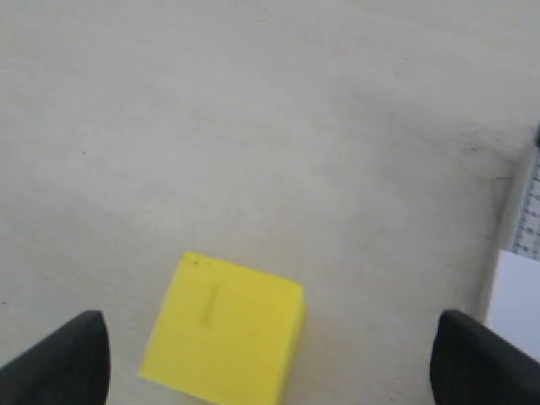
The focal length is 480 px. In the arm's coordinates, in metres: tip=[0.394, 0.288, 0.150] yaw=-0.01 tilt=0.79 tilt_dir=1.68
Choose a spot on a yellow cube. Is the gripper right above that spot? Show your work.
Yellow cube: at (222, 343)
Going straight down, the gripper lands at: (302, 391)
Offset right in the image ≈ -0.032 m
Offset up in the image ≈ 0.016 m
Image right, in the arm's axes = (cos(yaw), sin(yaw)) = (cos(-0.01), sin(-0.01)) = (1.000, -0.010)
Image up, in the arm's axes = (-sin(yaw), cos(yaw)) = (0.010, 1.000)
Move = offset right × image right + offset up × image up = -0.032 × (1.000, -0.010) + 0.016 × (0.010, 1.000) = (-0.032, 0.016) m
New position = tip + move = (0.394, 0.288) + (-0.032, 0.016) = (0.362, 0.304) m
Distance to move = √((-0.032)² + 0.016²) = 0.036 m
Lined up (within 0.02 m)? 0.036 ≥ 0.02, so no
